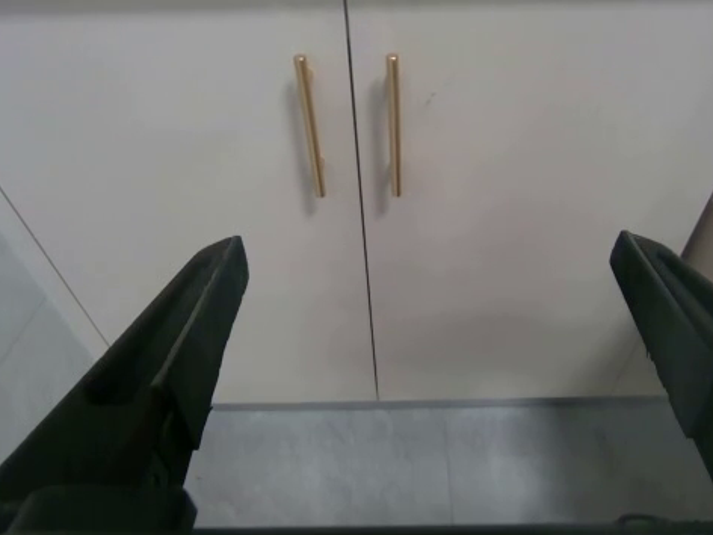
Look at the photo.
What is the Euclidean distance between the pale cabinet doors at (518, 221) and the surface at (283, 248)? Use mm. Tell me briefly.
About 285 mm apart.

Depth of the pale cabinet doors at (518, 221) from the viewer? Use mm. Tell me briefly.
Depth: 576 mm.

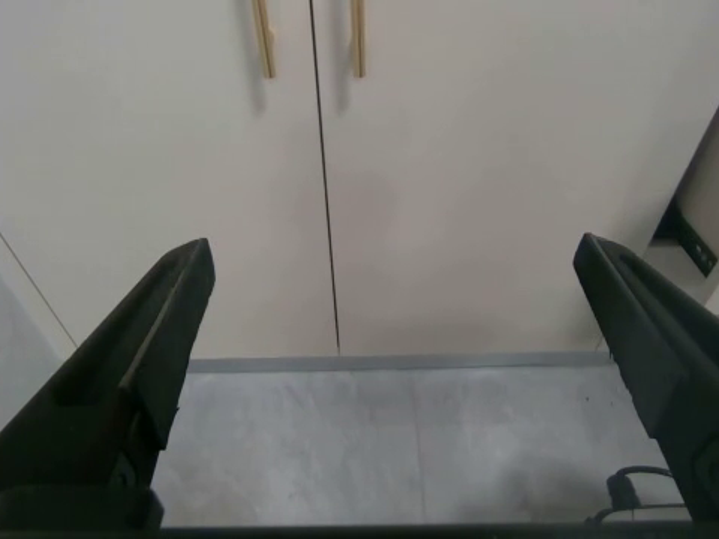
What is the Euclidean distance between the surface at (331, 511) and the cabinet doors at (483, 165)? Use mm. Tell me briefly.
About 509 mm apart.

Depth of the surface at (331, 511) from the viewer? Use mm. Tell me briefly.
Depth: 687 mm.

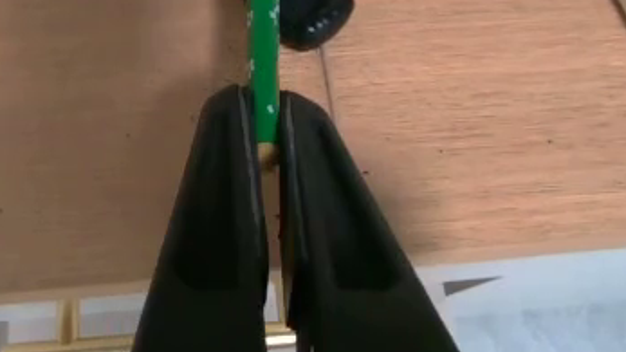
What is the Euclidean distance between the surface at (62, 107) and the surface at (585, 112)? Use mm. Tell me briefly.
About 157 mm apart.

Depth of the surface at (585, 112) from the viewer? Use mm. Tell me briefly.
Depth: 194 mm.

